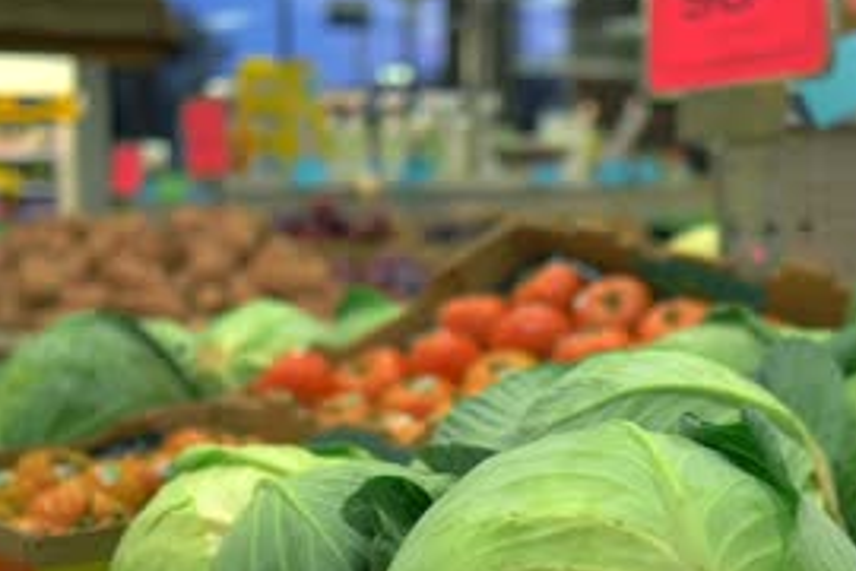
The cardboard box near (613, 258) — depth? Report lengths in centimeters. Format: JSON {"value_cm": 183.1}
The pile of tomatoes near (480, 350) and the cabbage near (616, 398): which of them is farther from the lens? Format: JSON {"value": "pile of tomatoes"}
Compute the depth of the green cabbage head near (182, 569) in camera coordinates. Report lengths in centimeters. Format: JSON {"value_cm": 112.3}
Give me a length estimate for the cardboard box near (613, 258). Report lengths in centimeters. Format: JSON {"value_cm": 40.9}
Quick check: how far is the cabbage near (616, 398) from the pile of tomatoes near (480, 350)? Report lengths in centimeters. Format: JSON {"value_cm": 68.0}
